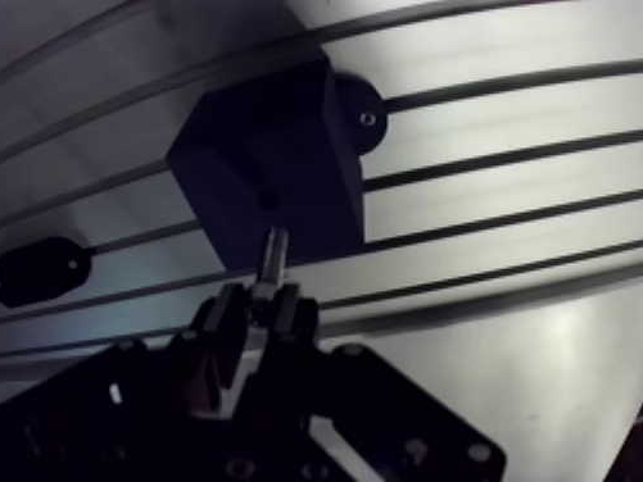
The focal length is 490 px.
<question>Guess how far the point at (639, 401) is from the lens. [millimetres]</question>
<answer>455 millimetres.</answer>
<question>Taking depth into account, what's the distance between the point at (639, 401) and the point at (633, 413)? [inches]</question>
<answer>1.1 inches.</answer>
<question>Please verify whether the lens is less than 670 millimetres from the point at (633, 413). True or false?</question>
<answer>True.</answer>
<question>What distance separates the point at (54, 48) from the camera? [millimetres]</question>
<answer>246 millimetres.</answer>
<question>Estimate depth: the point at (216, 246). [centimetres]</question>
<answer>24.5 centimetres.</answer>
